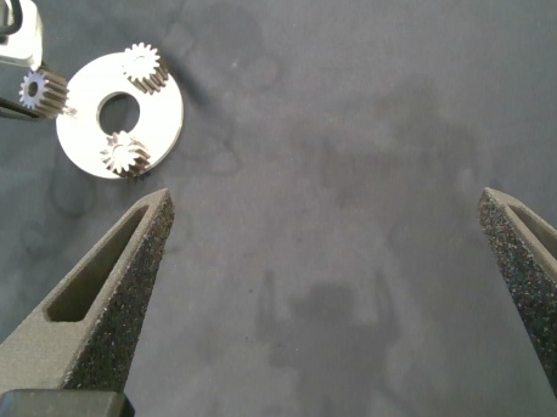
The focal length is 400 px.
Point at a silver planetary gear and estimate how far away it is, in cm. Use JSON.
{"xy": [44, 85], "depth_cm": 34.3}
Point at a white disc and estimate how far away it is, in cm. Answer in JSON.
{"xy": [97, 84], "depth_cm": 41.7}
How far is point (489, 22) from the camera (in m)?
0.396
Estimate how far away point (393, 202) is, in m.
0.383
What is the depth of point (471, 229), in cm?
37.3
